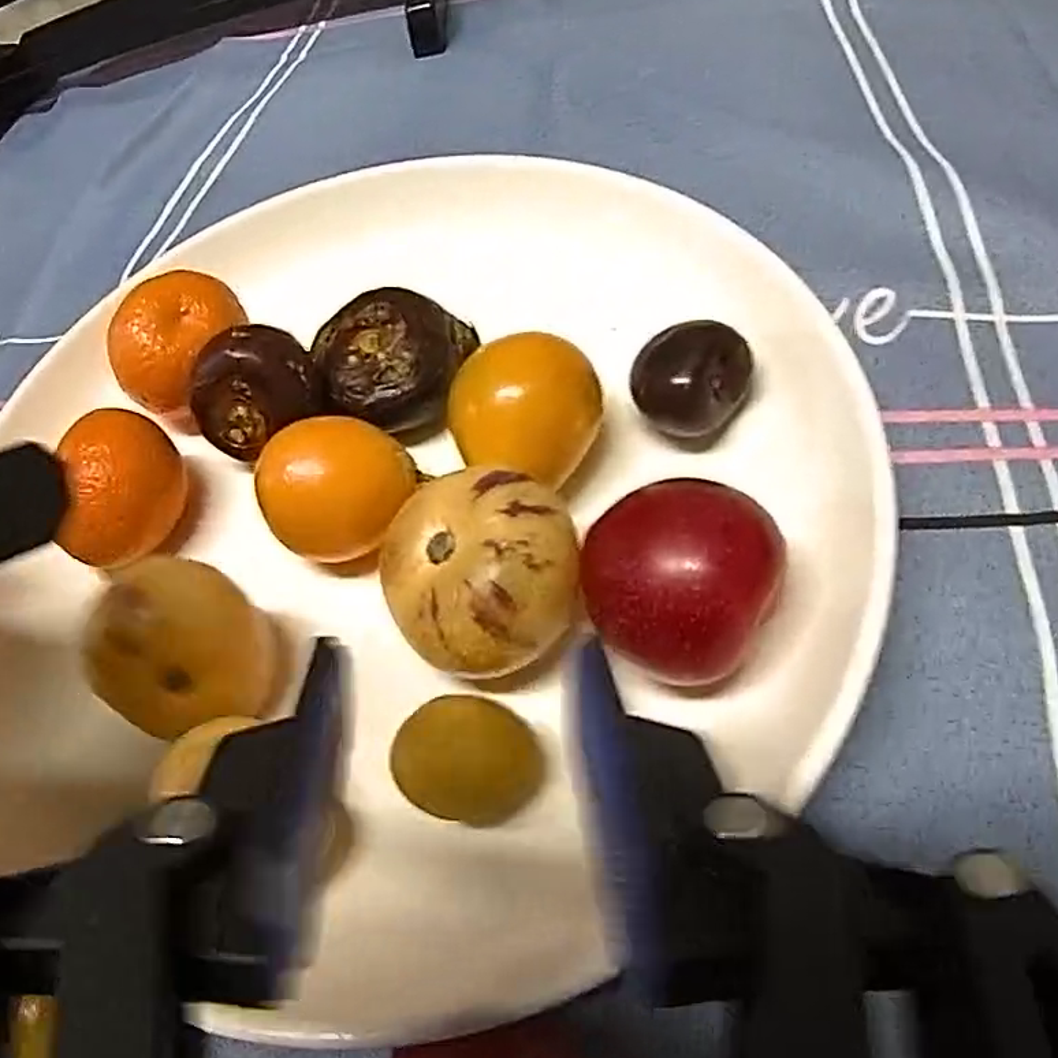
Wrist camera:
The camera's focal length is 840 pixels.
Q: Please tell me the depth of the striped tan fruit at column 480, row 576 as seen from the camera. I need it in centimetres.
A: About 16.4 centimeters from the camera.
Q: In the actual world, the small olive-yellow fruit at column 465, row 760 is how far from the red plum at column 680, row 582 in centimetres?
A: It's about 5.3 centimeters.
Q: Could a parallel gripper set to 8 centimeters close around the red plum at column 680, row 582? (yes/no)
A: yes
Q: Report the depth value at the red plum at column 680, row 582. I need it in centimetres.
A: Roughly 15.1 centimeters.
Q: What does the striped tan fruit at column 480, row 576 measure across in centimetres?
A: Best guess: 4.3 centimeters.
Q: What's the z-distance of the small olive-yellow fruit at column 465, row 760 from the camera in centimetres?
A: I'd say 15.6 centimeters.
